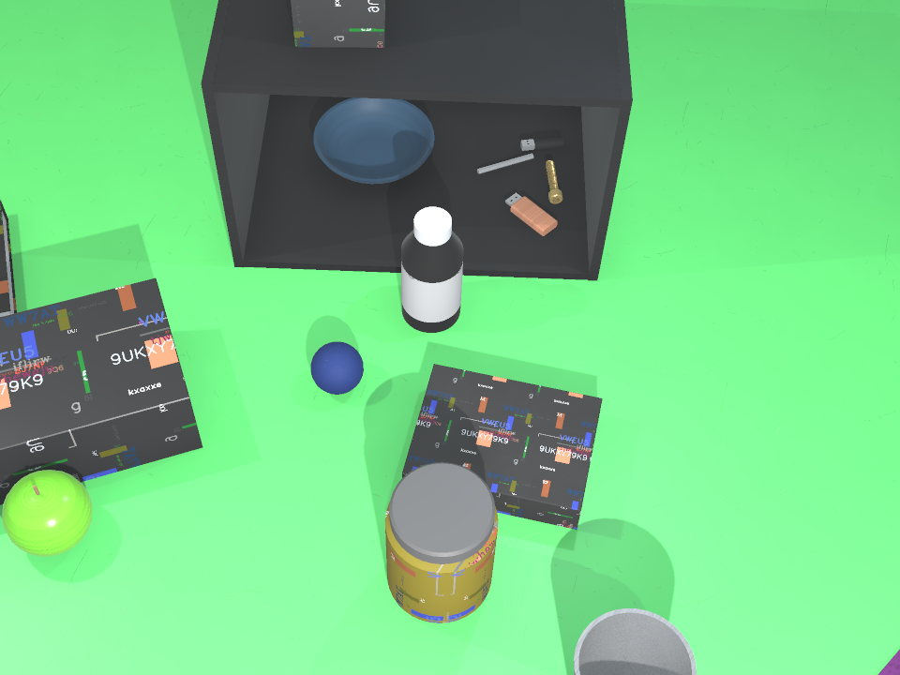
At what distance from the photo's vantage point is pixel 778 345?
1.057m

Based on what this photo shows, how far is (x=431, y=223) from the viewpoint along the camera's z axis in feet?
3.200

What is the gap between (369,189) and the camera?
113.8 cm

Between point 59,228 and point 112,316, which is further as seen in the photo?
point 59,228

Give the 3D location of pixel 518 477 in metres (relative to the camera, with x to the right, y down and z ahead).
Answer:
(0.052, 0.106, 0.940)

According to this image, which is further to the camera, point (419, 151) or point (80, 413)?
point (419, 151)

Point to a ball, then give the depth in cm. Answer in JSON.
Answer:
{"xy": [337, 367], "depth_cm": 98.5}

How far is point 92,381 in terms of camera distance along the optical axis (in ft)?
3.055

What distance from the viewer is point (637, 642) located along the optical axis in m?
0.826

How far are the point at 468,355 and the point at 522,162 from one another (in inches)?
8.73

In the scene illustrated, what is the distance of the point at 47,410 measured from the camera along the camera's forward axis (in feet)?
3.003

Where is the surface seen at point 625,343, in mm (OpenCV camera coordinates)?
(149, 5, 1054)

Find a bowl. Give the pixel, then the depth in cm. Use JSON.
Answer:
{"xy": [373, 139], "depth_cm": 117.0}

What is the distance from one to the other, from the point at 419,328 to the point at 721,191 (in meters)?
0.324

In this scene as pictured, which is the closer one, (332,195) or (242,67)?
(242,67)

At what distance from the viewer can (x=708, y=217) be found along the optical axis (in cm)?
114.0

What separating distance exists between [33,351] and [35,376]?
24 mm

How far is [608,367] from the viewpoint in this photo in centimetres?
104.0

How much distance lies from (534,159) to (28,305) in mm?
472
